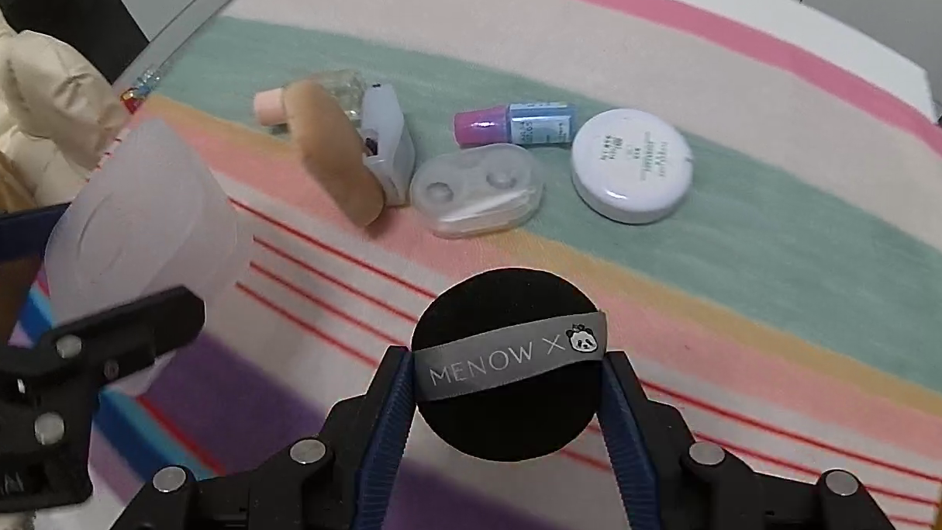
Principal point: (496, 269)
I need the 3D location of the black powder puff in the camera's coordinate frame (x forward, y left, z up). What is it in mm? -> (111, 0, -41)
